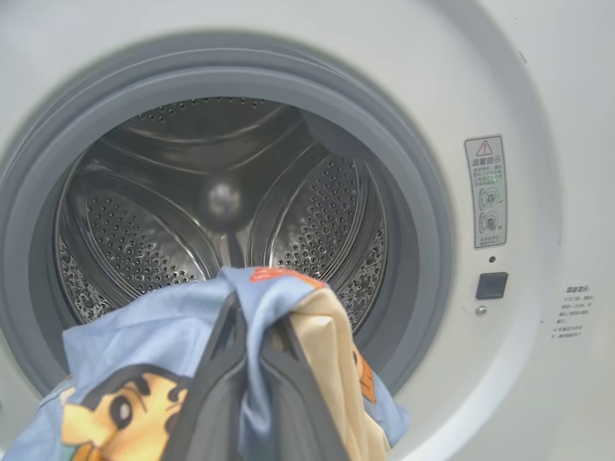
How far apart, point to point, are the point at [491, 232] and the point at [606, 80]?
A) 166 mm
B) 108 mm
C) 253 mm
=> B) 108 mm
What's the distance from my viewpoint to the point at [556, 267]?
A) 280 mm
B) 143 mm
C) 547 mm
=> A) 280 mm
What's the range from the camera to the point at [24, 324]?
A) 109 mm
B) 153 mm
C) 305 mm
D) 217 mm
=> D) 217 mm
Can you tell how far the point at [564, 109] is from the camera?
A) 147 mm
B) 239 mm
C) 389 mm
D) 90 mm
=> B) 239 mm
